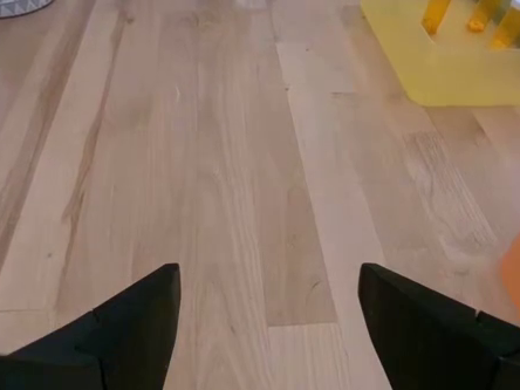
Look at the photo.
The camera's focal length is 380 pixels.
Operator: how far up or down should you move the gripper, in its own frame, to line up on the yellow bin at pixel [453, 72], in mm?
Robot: It's 55 millimetres up in the gripper's frame.
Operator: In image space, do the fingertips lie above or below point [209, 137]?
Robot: The fingertips appear below point [209, 137] in the shot.
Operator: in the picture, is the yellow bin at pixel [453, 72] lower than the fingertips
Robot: No.
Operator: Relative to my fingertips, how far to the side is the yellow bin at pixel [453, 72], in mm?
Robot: Around 198 millimetres to the right.
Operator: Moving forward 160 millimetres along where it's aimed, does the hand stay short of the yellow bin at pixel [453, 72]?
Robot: yes
